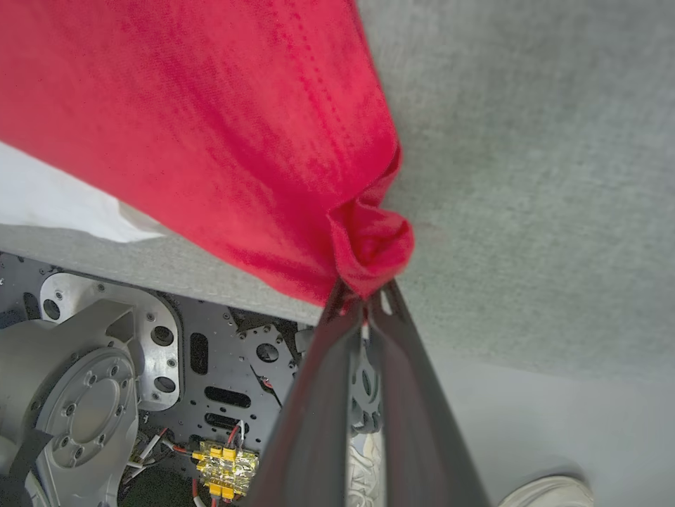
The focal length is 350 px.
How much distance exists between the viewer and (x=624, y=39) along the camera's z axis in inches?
2.99

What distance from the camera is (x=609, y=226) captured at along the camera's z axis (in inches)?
3.86

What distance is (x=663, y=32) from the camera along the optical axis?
0.248 ft

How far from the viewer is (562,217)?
0.100 m

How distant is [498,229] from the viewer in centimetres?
10.6

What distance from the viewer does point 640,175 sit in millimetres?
90

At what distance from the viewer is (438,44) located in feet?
0.273

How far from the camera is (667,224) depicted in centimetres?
9.4
